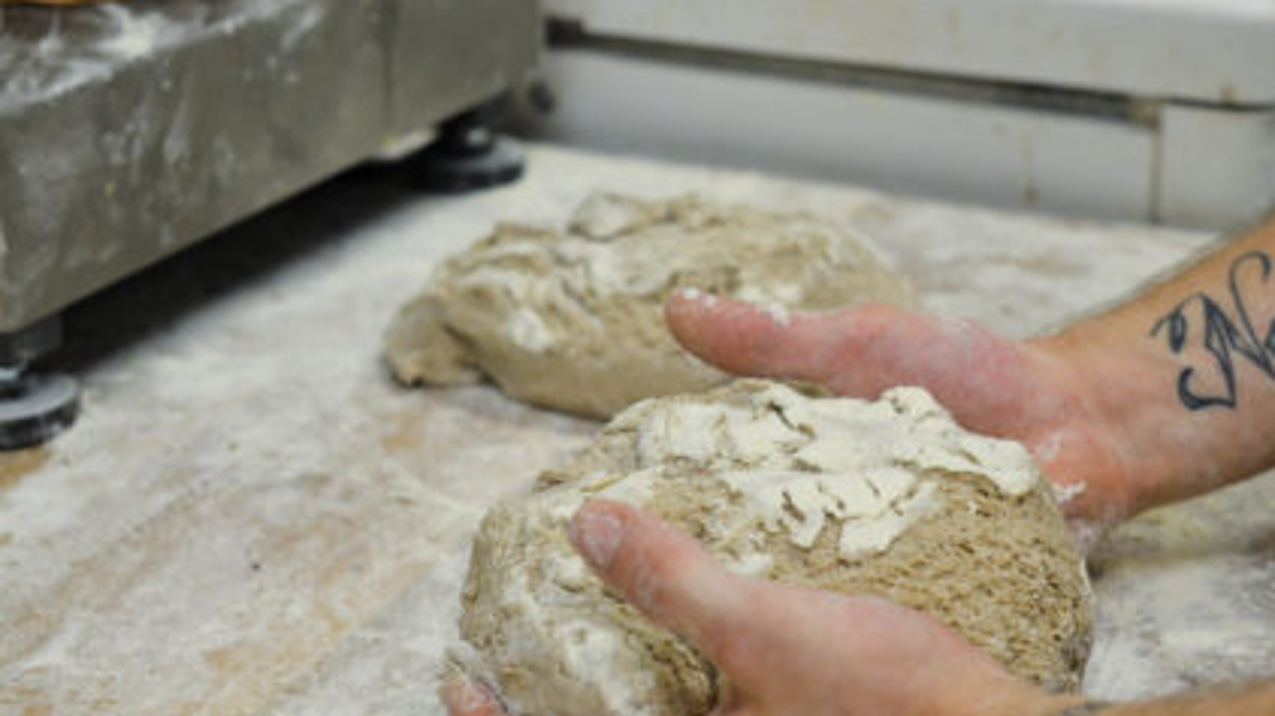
Which is closer: the second dough piece seen at (x=617, y=297), the bread dough seen at (x=774, y=527)?
Options: the second dough piece | the bread dough

the bread dough

The length of the adjustable foot seen at (x=469, y=158) is what?
Options: 5 cm | 2 cm

5 cm

In three-dimensional space, how far apart are the adjustable foot seen at (x=469, y=158) and the second dough piece seen at (x=617, y=297)?
Options: 6 cm | 25 cm | 12 cm

25 cm

